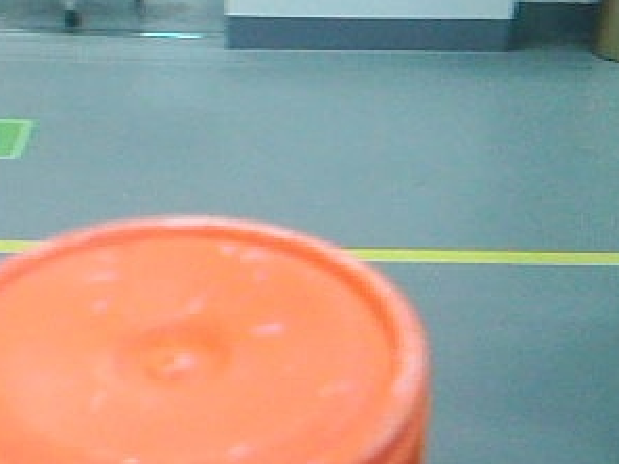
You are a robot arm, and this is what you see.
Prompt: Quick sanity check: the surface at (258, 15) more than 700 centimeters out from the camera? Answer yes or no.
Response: no

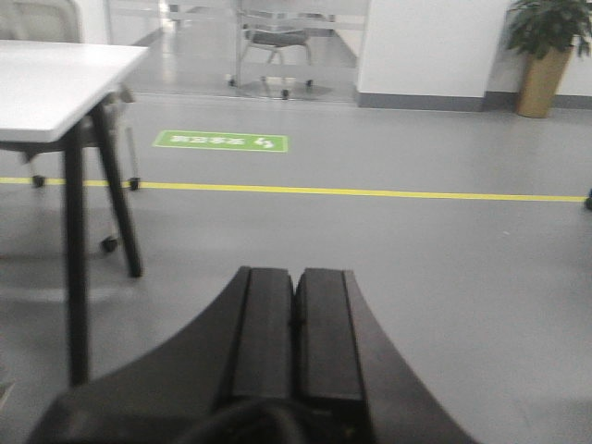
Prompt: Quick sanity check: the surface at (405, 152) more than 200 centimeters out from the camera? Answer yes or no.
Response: yes

